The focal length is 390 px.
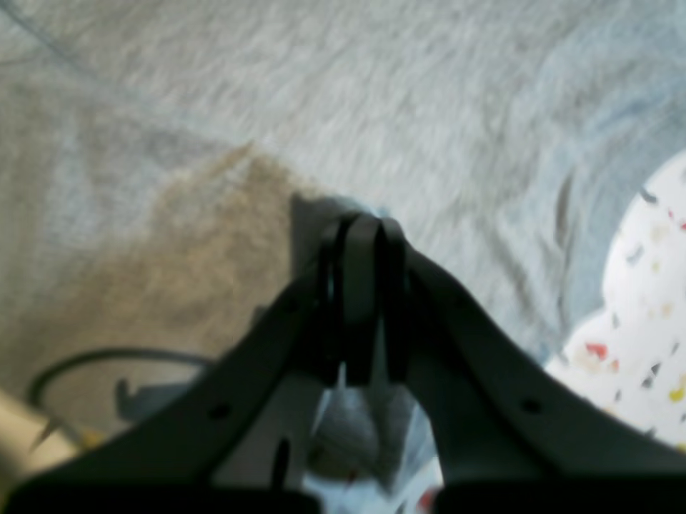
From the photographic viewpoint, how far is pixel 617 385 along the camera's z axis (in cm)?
20.8

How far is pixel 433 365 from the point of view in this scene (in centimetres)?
7.9

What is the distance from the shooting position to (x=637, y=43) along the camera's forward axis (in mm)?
215

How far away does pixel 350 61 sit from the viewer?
0.18 metres

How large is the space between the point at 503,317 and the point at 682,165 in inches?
6.10

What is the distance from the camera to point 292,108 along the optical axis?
0.565 ft

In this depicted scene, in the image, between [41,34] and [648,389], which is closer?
[41,34]

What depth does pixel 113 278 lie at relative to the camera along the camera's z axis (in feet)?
0.46

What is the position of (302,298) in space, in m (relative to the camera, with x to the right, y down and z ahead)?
(-0.009, 0.009, 0.087)

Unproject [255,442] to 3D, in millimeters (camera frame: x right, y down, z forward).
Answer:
(-13, 27, 58)

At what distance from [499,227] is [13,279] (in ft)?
0.65

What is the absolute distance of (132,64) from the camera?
0.16 m

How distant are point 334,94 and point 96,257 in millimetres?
115

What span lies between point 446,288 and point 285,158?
0.11m

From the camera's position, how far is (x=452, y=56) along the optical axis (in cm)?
19.1

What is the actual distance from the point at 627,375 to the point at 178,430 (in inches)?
9.64

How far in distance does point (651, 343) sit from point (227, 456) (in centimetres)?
25.8

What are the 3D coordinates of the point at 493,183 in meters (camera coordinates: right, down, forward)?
(0.076, -0.037, 0.192)

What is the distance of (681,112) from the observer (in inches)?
8.78
